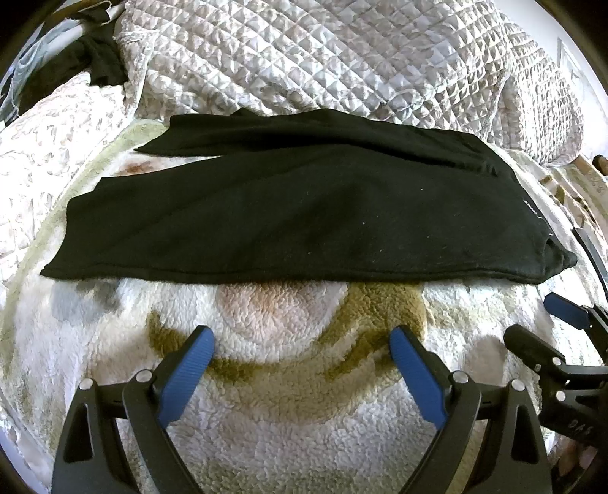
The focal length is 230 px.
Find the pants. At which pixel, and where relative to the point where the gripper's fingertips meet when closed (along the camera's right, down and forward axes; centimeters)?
[289,213], offset (-0.7, -6.7, 2.5)

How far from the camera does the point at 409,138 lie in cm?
29.4

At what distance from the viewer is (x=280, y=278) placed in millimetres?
133

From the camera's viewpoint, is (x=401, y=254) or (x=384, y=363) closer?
(x=384, y=363)

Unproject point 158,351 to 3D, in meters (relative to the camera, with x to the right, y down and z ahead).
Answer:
(-0.077, 0.049, 0.104)

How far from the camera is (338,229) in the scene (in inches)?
5.86

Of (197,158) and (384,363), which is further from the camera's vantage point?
(197,158)

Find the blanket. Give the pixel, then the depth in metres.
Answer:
[289, 429], 0.082 metres

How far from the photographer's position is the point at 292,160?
0.210m

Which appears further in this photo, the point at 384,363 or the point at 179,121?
the point at 179,121

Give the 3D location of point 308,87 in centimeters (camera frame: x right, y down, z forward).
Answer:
(1.4, -30.4, 32.8)

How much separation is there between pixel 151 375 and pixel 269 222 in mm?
113

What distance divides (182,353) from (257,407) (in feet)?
0.133

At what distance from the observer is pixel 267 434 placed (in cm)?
8.0

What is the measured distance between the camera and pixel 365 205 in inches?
6.44

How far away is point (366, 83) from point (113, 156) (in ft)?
1.432

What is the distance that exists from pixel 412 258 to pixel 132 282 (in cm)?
18.5

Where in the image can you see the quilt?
(323, 53)

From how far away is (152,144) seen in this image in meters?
0.258

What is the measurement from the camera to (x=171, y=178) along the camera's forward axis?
0.188 metres
